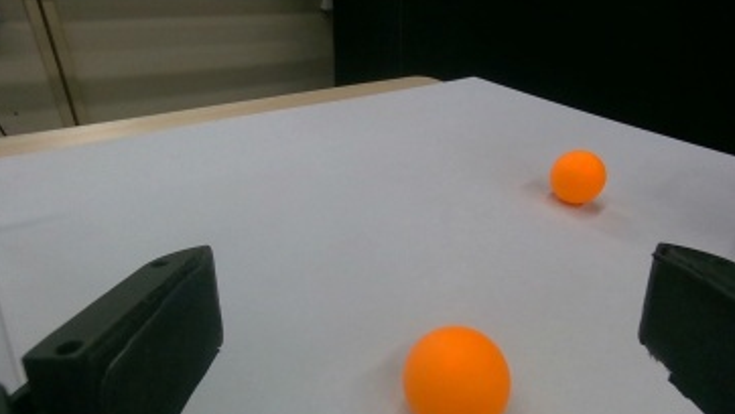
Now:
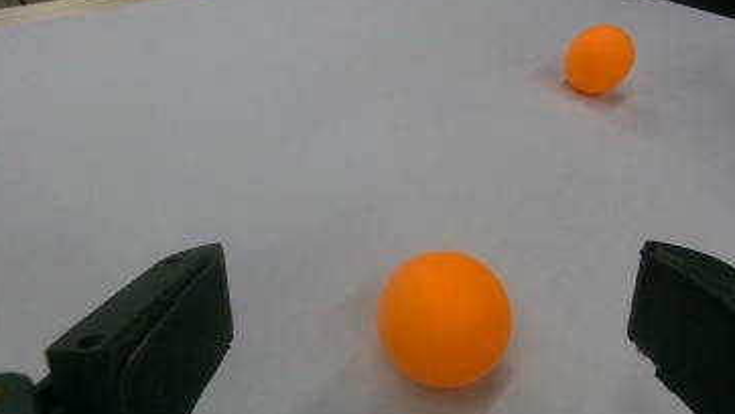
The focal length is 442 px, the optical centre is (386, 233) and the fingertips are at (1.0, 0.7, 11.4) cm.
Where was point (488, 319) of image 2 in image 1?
[493, 379]
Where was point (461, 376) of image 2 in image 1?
out of view
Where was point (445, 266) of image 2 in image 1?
[458, 336]
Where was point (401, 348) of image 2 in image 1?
[422, 402]
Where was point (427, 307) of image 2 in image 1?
[444, 367]
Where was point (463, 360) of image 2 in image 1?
[473, 410]
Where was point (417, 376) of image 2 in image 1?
out of view
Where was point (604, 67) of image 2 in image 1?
[583, 183]
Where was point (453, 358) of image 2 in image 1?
[465, 408]
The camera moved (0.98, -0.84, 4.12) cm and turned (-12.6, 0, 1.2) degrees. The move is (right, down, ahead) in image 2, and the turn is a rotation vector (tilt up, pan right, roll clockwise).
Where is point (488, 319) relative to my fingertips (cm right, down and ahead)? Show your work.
Match in image 1: (493, 379)
Lens distortion: small
Without the rotation = (493, 379) rotated by (12.6, 0, -1.2) degrees = (490, 275)
Parallax in y = 275 - 319 = -44 px
Pixels from centre = 275 - 233 = 42 px
Depth = (focal length * move down - pixels from centre * move ahead) / parallax = (442 * (-0.84) - 42 * 4.12) / (-44) = (-371.28 - 173.04) / (-44) = -544.32 / (-44) = 12.4 cm
Right of the camera = (x - centre x) * depth / focal length = (488 - 386) * 12.4 / 442 = 2.9 cm
Down from the camera = (y - centre y) * depth / focal length = (319 - 233) * 12.4 / 442 = 2.4 cm
From the fingertips = (right, down, depth) - fingertips = (2.9, 2.4, 12.4) - (1.0, 0.7, 11.4) = (1.9, 1.7, 1.0) cm
Would the fingertips close on that exact spot? no
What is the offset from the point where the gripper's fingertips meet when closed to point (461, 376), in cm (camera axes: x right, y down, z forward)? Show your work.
Match in image 1: out of view, so can't triangulate
Depth ~ 12.2 cm
Right of the camera = (x - centre x) * depth / focal length = (461 - 386) * 12.2 / 442 = 2.1 cm
Down from the camera = (y - centre y) * depth / focal length = (376 - 233) * 12.2 / 442 = 3.9 cm
From the fingertips = (right, down, depth) - fingertips = (2.1, 3.9, 12.2) - (1.0, 0.7, 11.4) = (1.1, 3.2, 0.8) cm
Would the fingertips close on that exact spot? no
